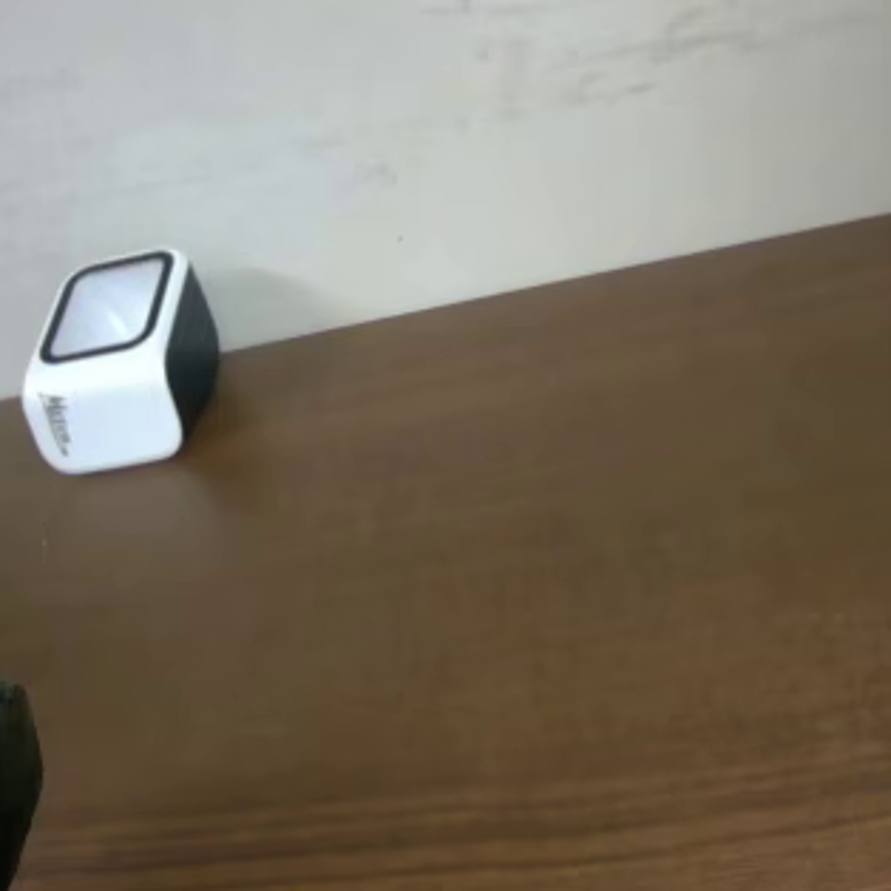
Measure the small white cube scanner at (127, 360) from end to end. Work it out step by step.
Real size ≈ 11.5 cm
Edge pixels: (27, 381), (216, 343)
Apparent size = √((216 - 27)² + (381 - 343)²) = 193 px
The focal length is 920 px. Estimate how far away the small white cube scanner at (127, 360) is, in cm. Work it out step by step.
Depth = focal length × real size / apparent size = 920 × 11.5 / 193 = 54.8 cm
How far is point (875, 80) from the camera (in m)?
0.556
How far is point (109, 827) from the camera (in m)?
0.312
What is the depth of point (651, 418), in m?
0.452
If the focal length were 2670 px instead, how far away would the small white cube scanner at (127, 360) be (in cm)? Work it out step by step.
Depth = focal length × real size / apparent size = 2670 × 11.5 / 193 = 159.1 cm
